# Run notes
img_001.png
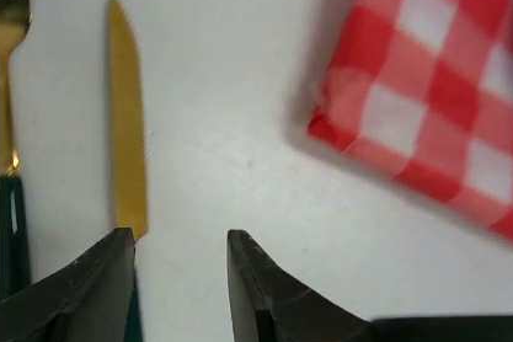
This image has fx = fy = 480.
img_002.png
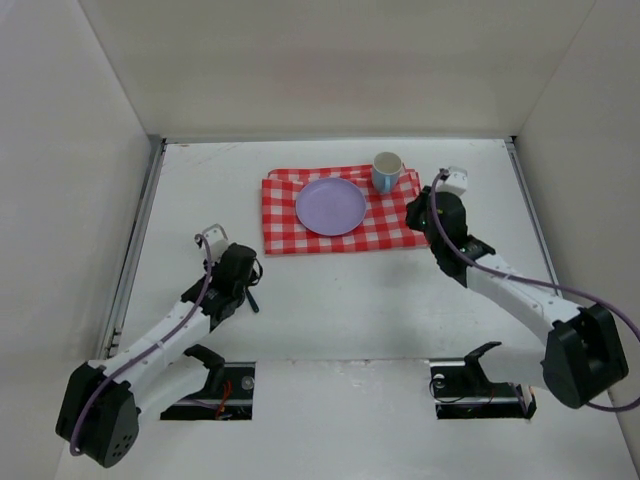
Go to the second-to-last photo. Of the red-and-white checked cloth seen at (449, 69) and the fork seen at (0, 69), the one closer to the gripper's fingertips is the fork.
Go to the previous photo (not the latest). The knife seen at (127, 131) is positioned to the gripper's left.
